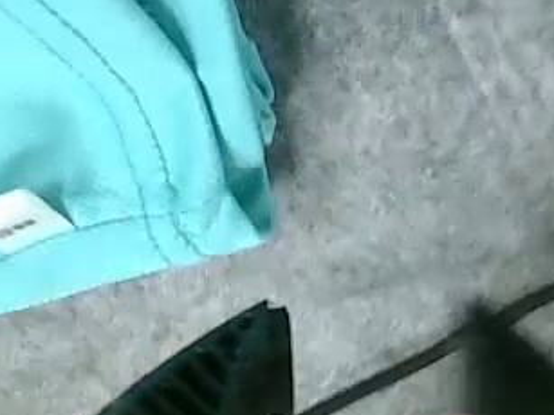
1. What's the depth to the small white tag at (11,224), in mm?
169mm
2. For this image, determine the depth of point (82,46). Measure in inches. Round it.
6in
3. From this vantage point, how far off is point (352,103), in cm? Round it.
16cm
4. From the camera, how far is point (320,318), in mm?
185mm
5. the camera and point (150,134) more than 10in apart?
no
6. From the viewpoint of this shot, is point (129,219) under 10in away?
yes
